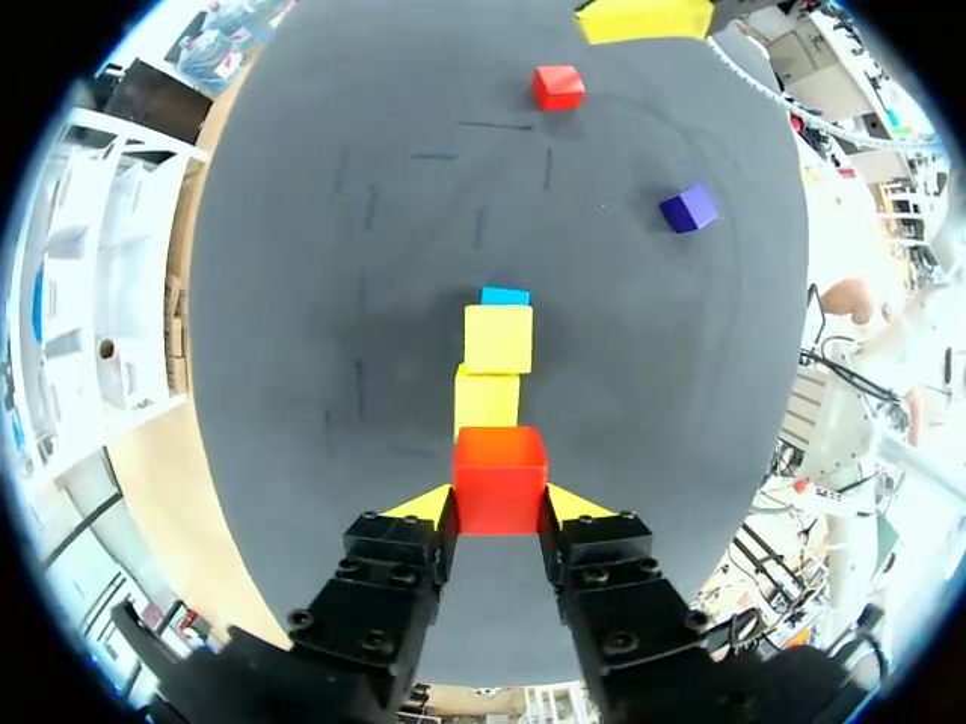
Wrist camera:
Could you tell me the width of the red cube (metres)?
~0.031 metres

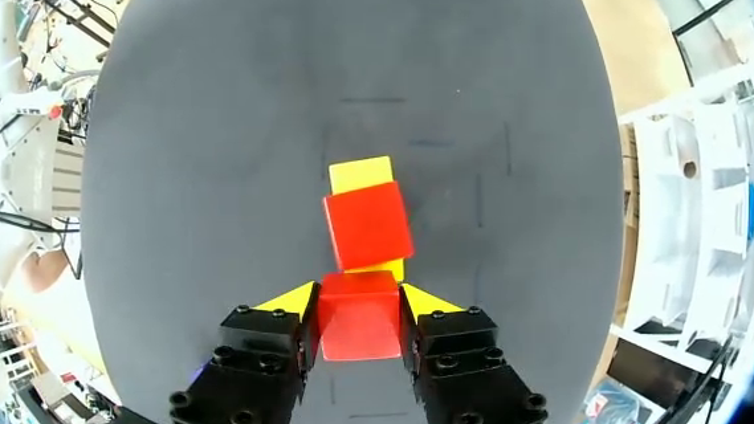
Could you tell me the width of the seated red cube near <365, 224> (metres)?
~0.030 metres

